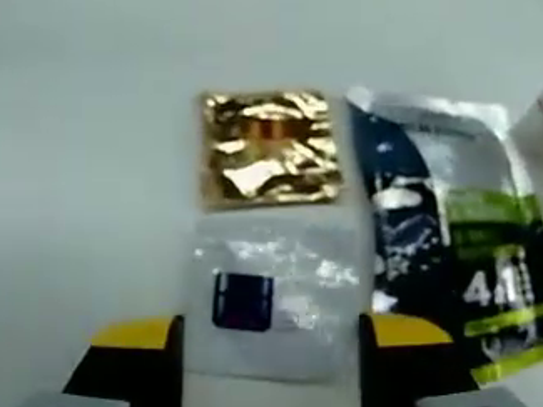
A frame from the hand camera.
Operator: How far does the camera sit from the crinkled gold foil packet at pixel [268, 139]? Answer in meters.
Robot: The camera is 0.168 meters from the crinkled gold foil packet at pixel [268, 139].
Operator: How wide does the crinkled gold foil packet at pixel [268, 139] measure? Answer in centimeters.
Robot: 6.3 centimeters wide.
